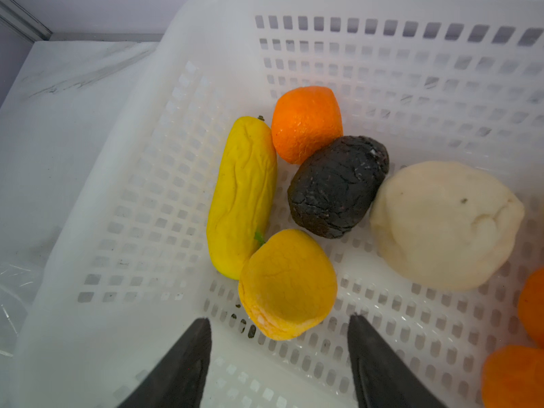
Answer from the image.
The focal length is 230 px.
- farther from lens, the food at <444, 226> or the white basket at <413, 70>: white basket
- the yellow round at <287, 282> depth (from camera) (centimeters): 13.3
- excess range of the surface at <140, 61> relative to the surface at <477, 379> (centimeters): 17.5
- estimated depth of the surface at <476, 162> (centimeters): 17.2
